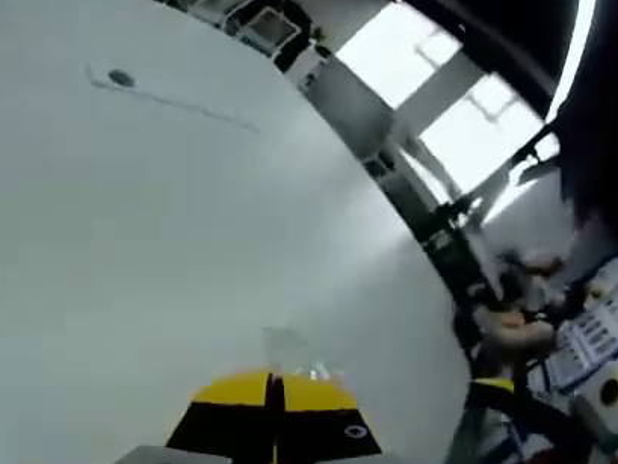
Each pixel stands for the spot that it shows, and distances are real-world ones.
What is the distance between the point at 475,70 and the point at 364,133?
397.5 centimetres

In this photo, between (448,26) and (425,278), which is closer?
(425,278)

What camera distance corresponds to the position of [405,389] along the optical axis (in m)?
0.34

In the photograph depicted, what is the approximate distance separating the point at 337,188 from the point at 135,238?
0.45 m

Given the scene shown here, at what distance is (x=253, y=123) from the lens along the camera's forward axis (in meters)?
0.52

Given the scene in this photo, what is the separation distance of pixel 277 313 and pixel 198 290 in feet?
0.26

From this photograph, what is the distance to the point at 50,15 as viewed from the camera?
0.901 ft

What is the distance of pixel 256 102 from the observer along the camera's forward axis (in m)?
0.61

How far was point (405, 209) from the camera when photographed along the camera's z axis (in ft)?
7.18

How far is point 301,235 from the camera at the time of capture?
0.40 meters

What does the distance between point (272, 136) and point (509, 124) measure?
471.4cm

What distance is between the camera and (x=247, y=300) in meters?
0.26

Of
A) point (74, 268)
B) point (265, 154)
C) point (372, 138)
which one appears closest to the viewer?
point (74, 268)

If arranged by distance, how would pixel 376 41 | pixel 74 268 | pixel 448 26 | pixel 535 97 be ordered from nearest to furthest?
pixel 74 268, pixel 535 97, pixel 448 26, pixel 376 41

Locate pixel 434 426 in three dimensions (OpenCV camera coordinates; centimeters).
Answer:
(16.8, 25.0, 33.6)

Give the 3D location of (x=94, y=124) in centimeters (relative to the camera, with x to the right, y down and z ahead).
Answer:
(-20.2, -10.3, 24.3)

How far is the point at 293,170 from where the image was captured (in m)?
0.51

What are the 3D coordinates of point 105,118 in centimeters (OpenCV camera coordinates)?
(-20.2, -11.4, 25.9)

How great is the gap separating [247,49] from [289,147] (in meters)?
0.61

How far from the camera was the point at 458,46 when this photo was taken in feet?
13.40

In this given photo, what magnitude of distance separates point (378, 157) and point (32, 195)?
2340mm

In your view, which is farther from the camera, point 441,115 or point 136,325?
point 441,115

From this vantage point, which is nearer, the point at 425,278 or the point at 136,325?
the point at 136,325
